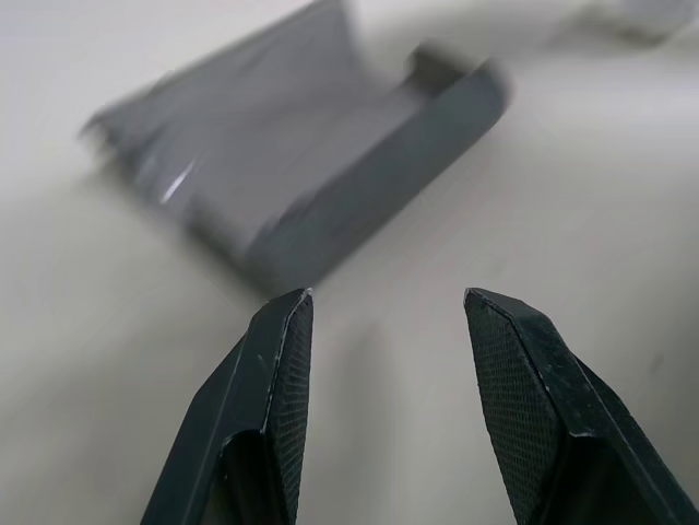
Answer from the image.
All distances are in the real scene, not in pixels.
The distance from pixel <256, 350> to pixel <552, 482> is 0.049m.
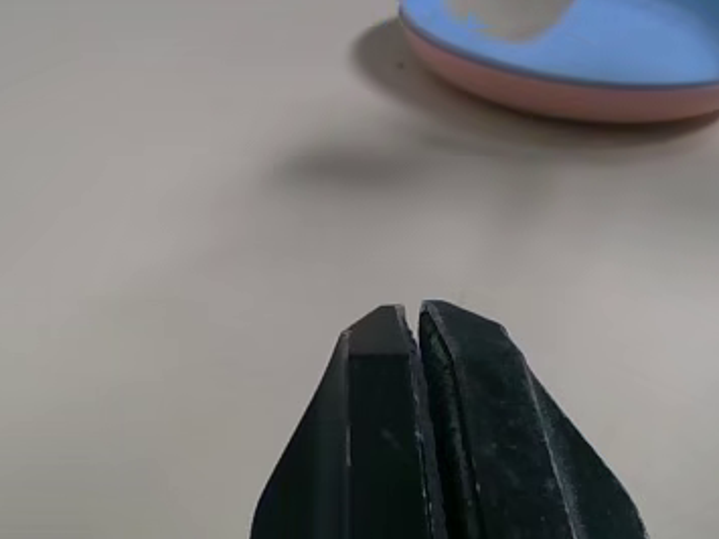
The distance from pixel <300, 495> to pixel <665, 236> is 0.246m.
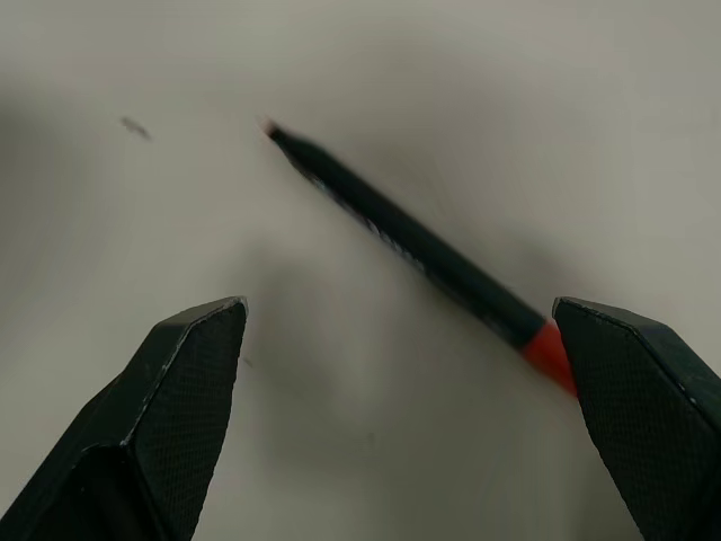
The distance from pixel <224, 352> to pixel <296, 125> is 0.080m.
